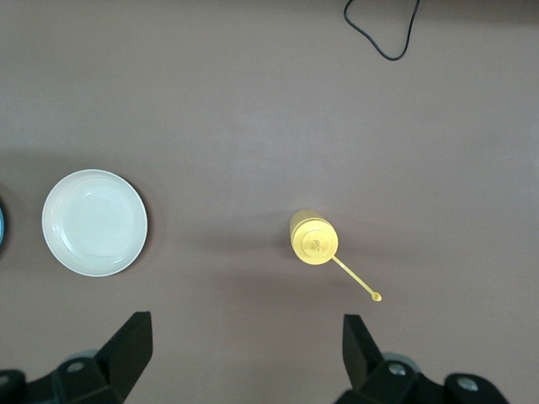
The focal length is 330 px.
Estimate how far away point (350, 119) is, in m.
0.589
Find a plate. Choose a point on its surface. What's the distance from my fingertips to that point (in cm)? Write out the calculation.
Where the fingertips would meet: pixel (250, 322), depth: about 16.4 cm
Plate: pixel (94, 219), depth: about 61.0 cm
Forward = object depth - fingertip depth = 61.0 - 16.4 = 44.6 cm
Right of the fingertips: about -32.2 cm
Down from the fingertips: about -3.0 cm
Straight-line distance = sqrt(forward^2 + right^2 + down^2) = sqrt(44.6^2 + (-32.2)^2 + (-3.0)^2) = 55.1 cm
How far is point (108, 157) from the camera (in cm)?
60.9
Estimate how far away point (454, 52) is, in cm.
57.5
